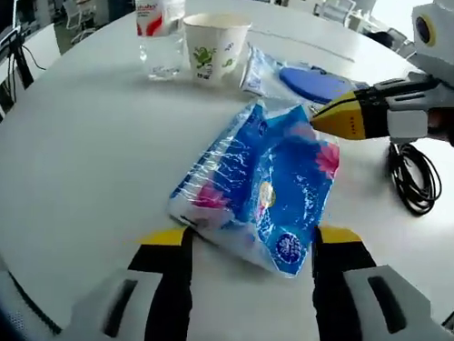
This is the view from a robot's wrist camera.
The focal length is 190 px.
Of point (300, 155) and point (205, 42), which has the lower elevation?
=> point (300, 155)
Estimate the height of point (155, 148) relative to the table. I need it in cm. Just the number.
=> 0.0
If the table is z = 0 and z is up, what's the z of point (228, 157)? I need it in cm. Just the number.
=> 2.2
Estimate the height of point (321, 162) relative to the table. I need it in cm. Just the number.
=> 2.5
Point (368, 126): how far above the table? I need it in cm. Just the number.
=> 6.5
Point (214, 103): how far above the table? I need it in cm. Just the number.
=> 0.0
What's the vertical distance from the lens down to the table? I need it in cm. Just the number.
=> 13.7
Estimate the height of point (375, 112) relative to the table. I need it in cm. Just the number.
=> 7.6
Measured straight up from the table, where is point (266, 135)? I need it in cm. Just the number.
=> 2.6
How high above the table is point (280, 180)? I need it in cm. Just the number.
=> 1.8
